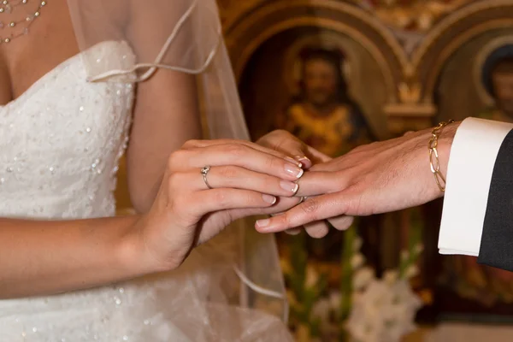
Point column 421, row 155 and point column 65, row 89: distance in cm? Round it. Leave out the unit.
38

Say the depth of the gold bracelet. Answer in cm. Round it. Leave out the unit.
96

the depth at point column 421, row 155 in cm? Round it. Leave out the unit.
96

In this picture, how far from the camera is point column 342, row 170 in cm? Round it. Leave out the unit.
100

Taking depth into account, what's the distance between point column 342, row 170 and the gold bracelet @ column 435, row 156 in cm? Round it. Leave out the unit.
9

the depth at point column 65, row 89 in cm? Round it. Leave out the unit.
110

